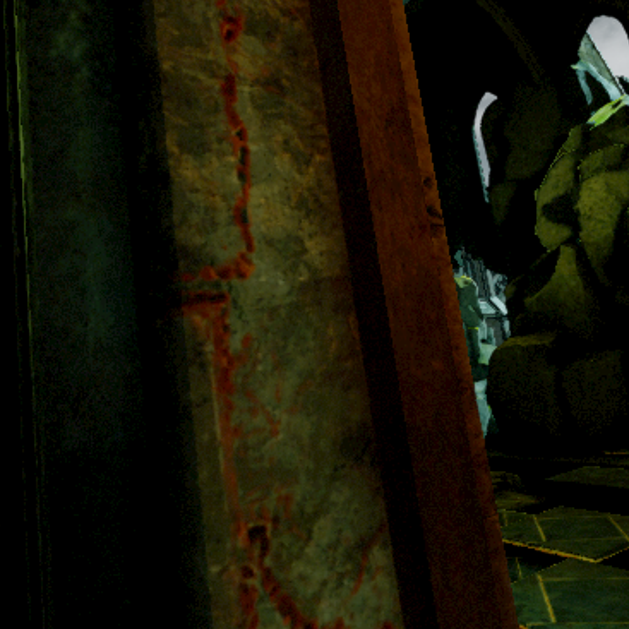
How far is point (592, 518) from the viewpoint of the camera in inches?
204

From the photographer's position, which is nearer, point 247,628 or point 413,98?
point 247,628

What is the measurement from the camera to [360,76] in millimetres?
898

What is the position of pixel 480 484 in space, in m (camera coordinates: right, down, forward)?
(0.31, 0.31, 1.05)

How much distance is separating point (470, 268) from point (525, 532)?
117 ft

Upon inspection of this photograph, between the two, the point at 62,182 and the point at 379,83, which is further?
the point at 379,83

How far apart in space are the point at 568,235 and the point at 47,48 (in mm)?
16385

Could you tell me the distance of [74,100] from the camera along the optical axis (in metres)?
0.72

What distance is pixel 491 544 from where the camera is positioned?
104cm

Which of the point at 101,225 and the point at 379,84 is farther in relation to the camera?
the point at 379,84

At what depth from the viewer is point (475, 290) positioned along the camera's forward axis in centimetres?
2842

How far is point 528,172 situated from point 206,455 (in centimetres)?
1921

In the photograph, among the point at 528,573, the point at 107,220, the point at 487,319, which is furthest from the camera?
the point at 487,319

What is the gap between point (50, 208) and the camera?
0.71m

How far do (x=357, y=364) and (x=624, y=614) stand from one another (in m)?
3.60

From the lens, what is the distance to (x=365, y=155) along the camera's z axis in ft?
2.87

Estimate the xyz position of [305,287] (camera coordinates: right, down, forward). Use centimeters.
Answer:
(-1, -3, 65)

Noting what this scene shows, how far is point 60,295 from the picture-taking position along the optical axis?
698 millimetres

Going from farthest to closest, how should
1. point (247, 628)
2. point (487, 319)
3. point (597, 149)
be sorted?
point (487, 319), point (597, 149), point (247, 628)

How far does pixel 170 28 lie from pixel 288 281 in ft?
1.08

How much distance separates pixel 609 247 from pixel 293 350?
1562 centimetres

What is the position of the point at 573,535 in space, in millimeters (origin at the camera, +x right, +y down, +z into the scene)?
(2172, 1841, 4793)

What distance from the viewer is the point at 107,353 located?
68 cm
